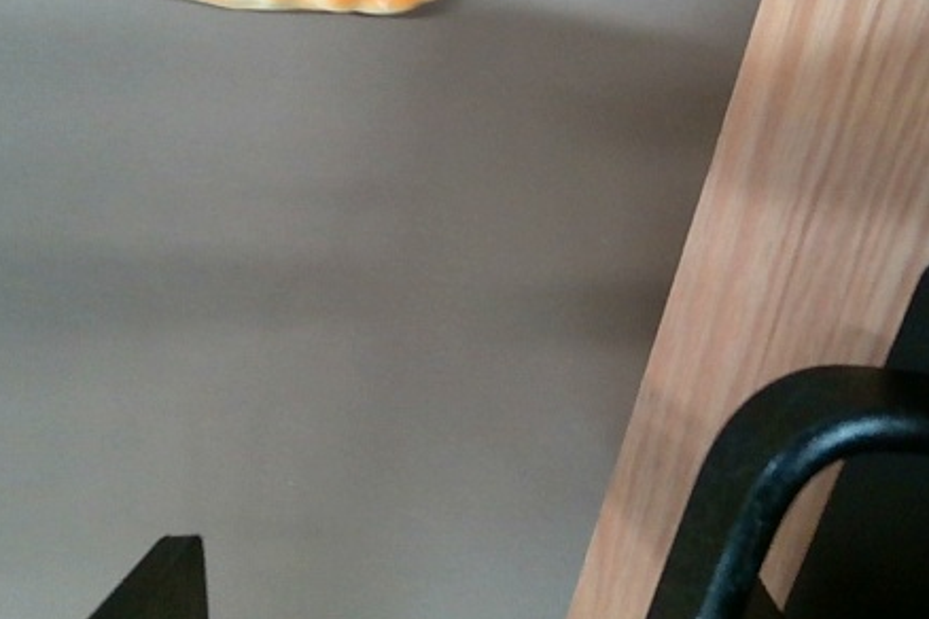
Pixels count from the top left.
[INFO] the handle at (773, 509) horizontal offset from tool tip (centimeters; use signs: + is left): -5
